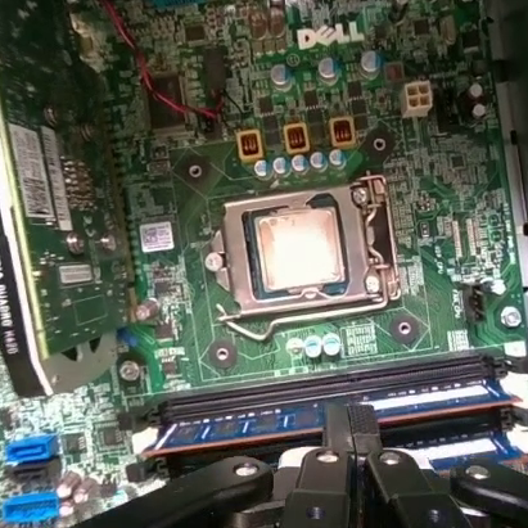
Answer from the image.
Judging by the image, how wide do you think the CPU socket seen at x=312, y=249 is?
Approximately 5.2 cm.
Please estimate the real-world length of the CPU socket seen at x=312, y=249, taking its longest visible dimension.
Around 7.3 cm long.
